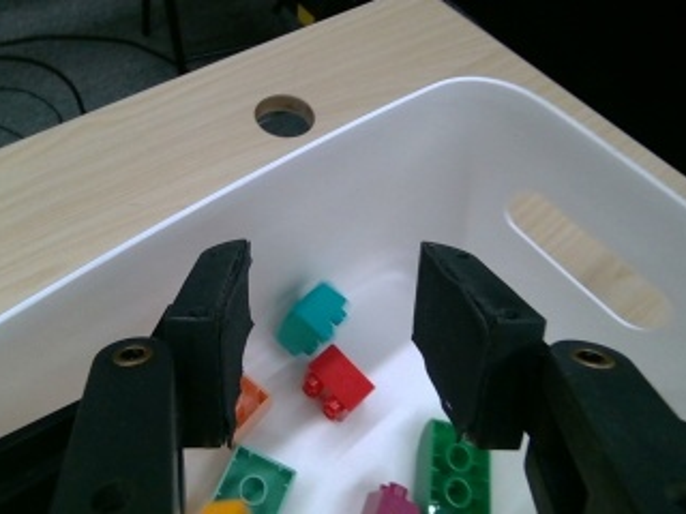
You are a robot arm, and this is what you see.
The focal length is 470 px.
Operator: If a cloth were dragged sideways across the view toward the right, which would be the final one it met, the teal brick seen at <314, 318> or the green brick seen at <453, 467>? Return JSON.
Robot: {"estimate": "the green brick"}
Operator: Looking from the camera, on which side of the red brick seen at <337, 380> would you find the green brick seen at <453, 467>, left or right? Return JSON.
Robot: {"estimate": "right"}
